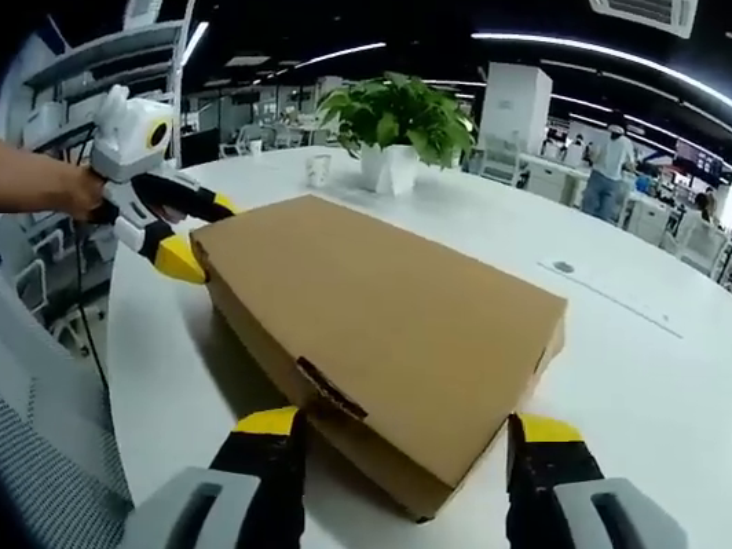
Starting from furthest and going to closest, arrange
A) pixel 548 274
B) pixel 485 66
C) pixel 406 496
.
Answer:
1. pixel 485 66
2. pixel 548 274
3. pixel 406 496

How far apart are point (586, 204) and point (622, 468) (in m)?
2.843

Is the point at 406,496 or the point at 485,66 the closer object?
the point at 406,496

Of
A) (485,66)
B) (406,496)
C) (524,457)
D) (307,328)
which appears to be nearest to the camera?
(524,457)

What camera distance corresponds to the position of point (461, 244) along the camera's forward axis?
1.509 feet

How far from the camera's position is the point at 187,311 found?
28.6cm

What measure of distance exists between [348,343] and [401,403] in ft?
0.123

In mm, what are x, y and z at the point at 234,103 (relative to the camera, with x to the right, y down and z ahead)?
(-3084, -3782, 5242)

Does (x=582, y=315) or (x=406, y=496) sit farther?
(x=582, y=315)

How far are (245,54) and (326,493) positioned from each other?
6.619m

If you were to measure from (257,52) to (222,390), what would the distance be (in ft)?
21.379

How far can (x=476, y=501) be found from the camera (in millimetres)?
129

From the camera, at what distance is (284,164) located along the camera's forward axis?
109.2 centimetres

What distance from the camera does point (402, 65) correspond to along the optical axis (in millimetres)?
4832

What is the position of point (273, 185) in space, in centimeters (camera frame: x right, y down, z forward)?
(-26.9, -25.1, 77.1)

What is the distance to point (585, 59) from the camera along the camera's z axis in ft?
8.874

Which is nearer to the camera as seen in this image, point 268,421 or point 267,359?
point 268,421

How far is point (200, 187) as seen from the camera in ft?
0.879

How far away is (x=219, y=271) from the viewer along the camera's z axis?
7.25 inches

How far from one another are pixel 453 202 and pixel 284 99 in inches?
262.97

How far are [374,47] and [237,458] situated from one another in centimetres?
599.9

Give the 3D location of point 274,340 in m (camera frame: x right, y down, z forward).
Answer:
(-0.043, 0.031, 0.130)

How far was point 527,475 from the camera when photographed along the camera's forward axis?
5.8cm
